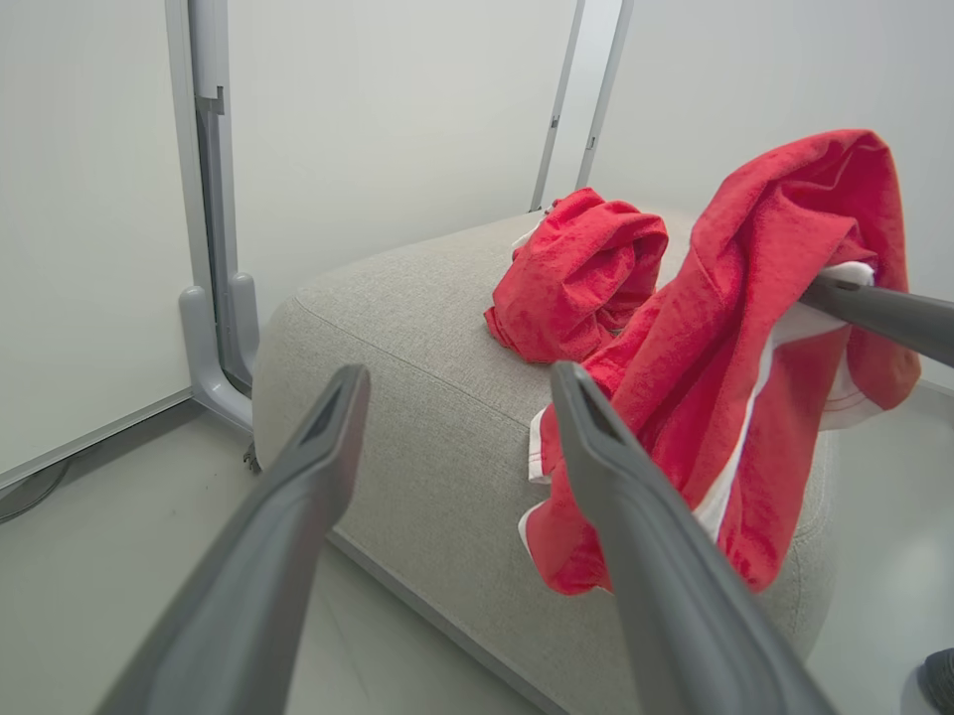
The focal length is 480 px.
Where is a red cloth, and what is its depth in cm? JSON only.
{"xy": [569, 294], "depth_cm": 35.4}
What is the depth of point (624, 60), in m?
1.27
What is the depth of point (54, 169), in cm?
48.6
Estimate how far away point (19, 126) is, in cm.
44.8
